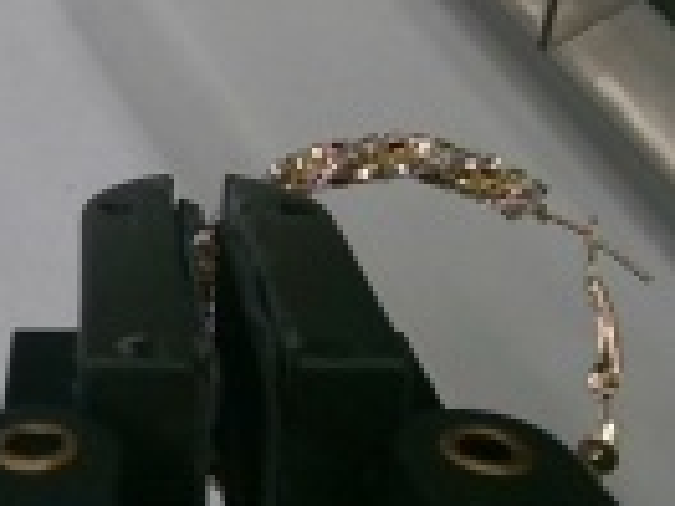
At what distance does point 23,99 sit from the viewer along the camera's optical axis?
23.0 centimetres

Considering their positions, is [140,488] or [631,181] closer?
[140,488]

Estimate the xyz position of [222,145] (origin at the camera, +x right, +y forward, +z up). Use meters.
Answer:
(-0.024, 0.226, 0.022)

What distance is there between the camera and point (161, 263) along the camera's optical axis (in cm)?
8.5

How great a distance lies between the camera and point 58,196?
22.1 cm

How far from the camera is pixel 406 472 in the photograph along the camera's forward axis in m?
0.069

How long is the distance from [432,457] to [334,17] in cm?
18.1

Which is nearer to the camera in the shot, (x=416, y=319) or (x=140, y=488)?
(x=140, y=488)

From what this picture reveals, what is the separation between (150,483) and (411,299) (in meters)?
0.143

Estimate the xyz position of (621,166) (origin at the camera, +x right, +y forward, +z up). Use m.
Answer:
(0.051, 0.225, 0.017)

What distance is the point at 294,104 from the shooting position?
231mm

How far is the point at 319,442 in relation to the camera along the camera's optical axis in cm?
7.4

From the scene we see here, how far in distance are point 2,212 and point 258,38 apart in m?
0.066

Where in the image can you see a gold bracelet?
(426, 176)

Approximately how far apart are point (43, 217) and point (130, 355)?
6.04 inches

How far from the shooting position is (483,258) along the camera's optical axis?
0.217m

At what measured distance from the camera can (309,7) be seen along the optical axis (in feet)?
0.791

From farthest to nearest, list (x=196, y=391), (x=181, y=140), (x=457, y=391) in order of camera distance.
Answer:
1. (x=181, y=140)
2. (x=457, y=391)
3. (x=196, y=391)
